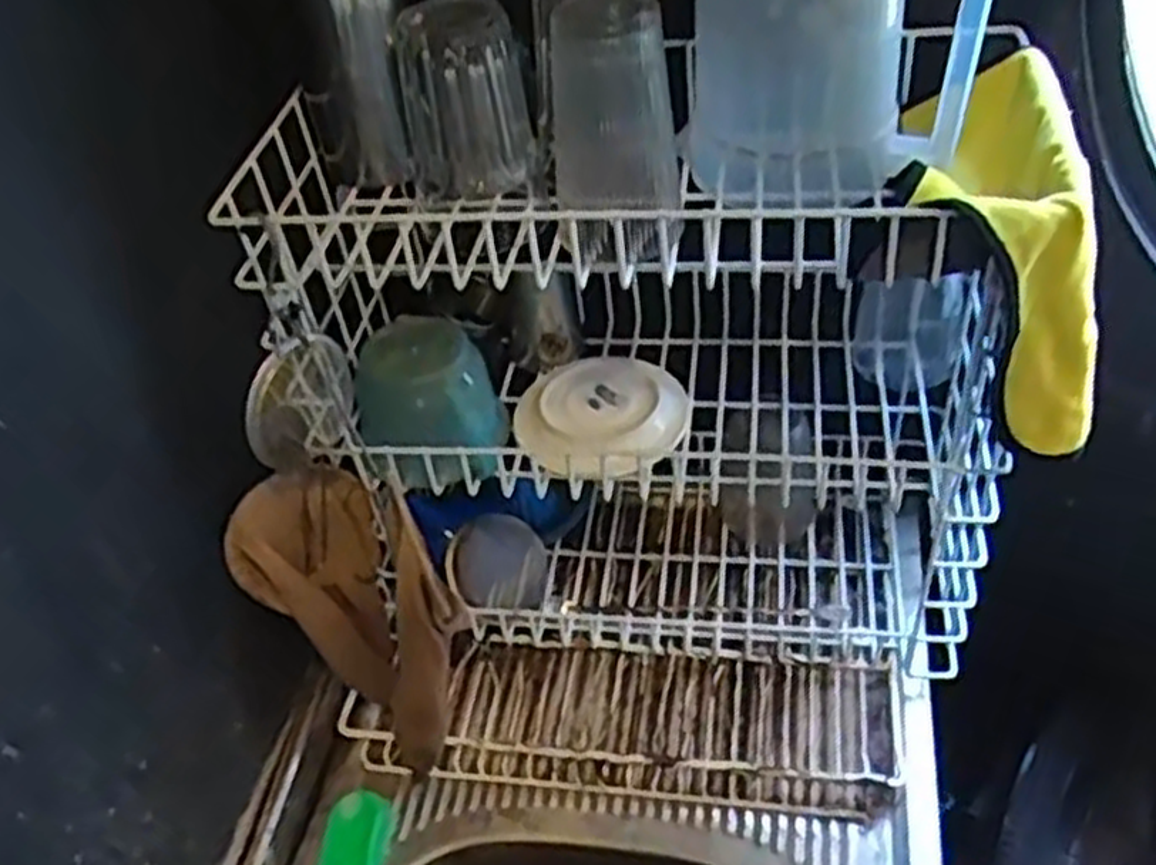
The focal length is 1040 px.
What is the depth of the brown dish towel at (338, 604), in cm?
76.9
